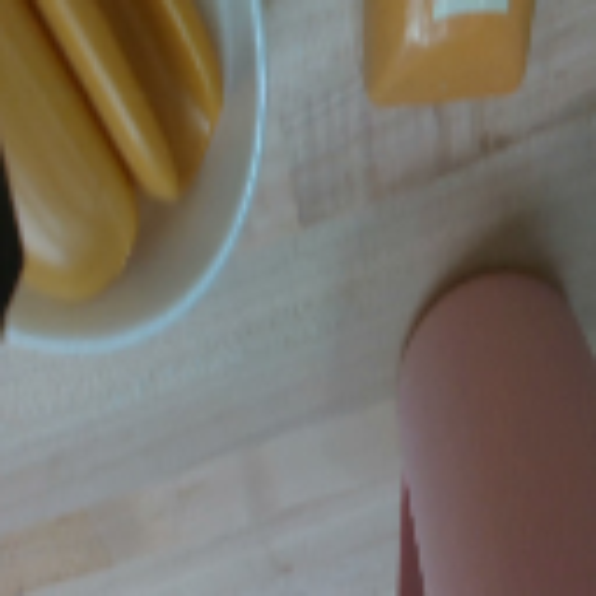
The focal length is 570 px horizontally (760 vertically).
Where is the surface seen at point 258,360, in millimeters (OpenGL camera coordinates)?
(-16, -19, -228)

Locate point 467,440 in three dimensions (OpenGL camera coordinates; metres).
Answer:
(0.052, -0.033, -0.179)

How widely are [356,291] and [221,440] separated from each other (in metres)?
0.08

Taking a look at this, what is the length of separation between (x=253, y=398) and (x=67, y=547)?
4.32 inches

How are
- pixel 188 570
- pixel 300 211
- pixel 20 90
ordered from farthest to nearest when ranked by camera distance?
pixel 188 570
pixel 300 211
pixel 20 90

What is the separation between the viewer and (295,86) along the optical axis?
18.5 cm

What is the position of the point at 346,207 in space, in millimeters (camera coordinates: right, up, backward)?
(17, 24, -204)

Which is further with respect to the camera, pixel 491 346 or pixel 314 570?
pixel 314 570

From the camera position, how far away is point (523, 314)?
0.20 m

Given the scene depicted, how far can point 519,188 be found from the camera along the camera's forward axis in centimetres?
20.4

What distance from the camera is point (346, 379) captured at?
23.5 centimetres

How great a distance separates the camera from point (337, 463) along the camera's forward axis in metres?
0.26

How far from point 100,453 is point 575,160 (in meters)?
0.20

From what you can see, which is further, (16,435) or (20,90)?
(16,435)

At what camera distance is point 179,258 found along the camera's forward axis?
0.554 ft

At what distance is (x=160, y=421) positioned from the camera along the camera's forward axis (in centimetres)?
23.8

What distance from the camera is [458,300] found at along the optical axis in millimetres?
207

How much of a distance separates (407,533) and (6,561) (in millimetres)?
185

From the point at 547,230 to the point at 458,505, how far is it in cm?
8.7

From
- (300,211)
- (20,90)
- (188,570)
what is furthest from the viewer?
(188,570)

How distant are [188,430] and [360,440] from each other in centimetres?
7.4

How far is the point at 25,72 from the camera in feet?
0.47

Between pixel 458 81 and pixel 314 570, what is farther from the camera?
pixel 314 570
